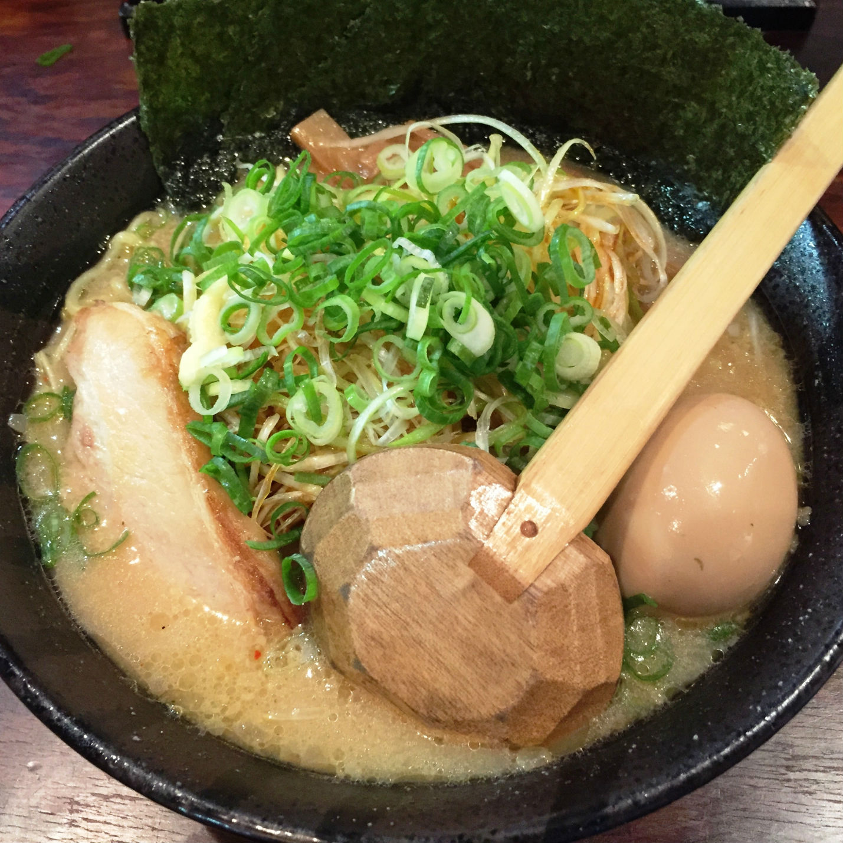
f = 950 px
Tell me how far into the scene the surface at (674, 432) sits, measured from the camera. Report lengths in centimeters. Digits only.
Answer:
22.7
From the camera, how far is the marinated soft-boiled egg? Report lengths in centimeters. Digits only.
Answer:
21.7
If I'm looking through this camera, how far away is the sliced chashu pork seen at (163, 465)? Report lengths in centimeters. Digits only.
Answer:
23.1
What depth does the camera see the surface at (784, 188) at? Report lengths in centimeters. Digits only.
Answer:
23.4
